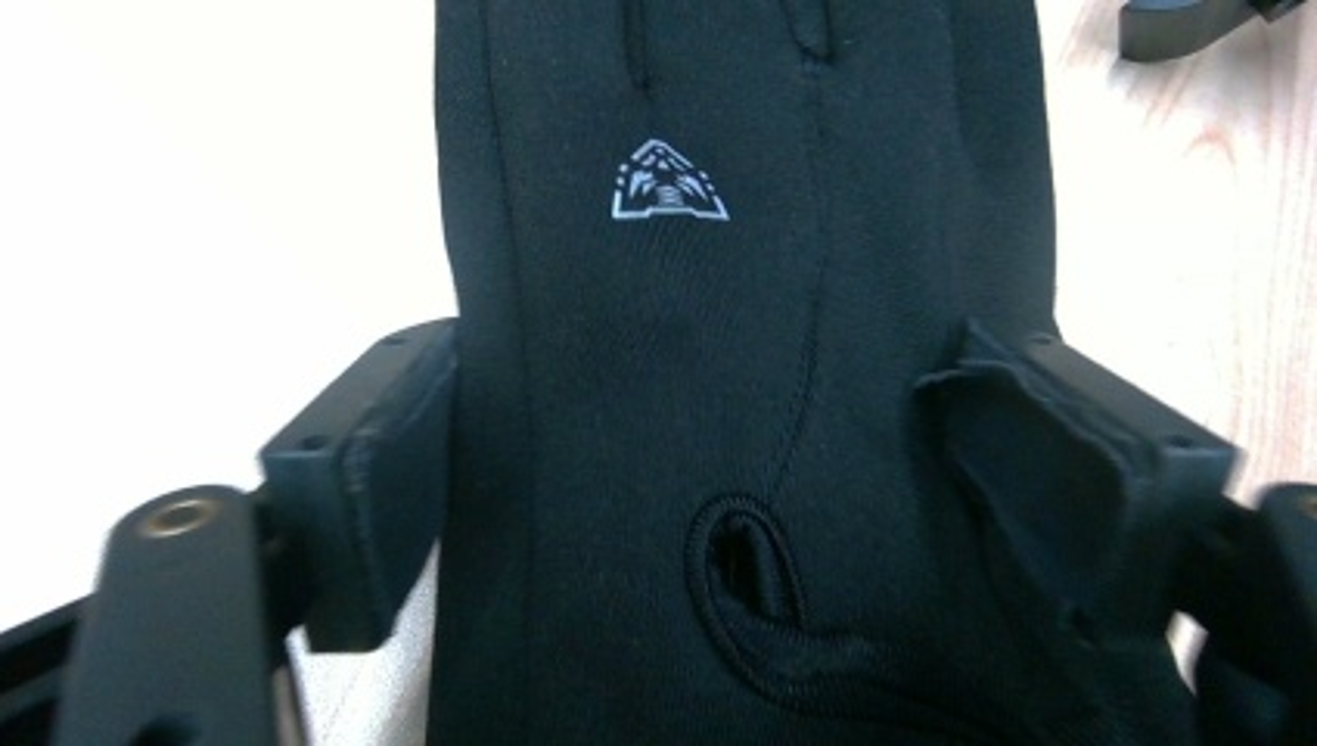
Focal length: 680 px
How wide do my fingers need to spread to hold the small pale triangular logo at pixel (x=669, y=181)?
1.4 centimeters
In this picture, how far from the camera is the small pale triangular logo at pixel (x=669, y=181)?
10.0 centimeters
